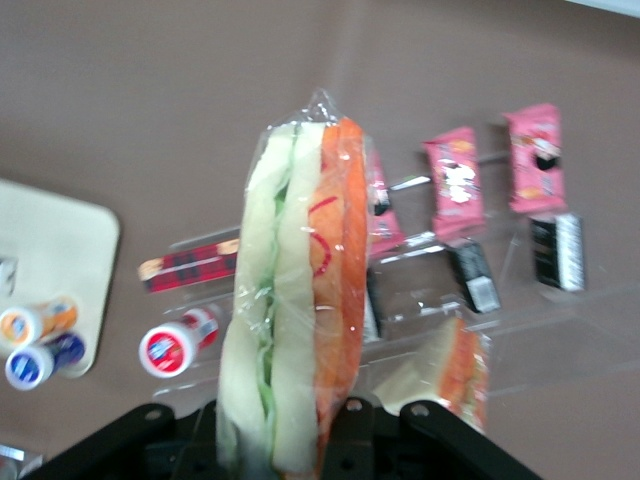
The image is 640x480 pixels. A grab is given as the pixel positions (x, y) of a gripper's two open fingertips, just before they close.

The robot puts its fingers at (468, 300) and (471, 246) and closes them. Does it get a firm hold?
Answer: No

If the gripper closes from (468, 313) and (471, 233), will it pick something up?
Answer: Yes

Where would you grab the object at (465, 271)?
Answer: [[443, 280], [492, 264]]

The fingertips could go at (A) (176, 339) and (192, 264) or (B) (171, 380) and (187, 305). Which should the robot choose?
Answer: B

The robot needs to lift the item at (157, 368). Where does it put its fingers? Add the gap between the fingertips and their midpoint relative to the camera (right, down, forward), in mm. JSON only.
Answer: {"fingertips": [[159, 314], [197, 371]], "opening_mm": 76, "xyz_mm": [-163, 115, 428]}

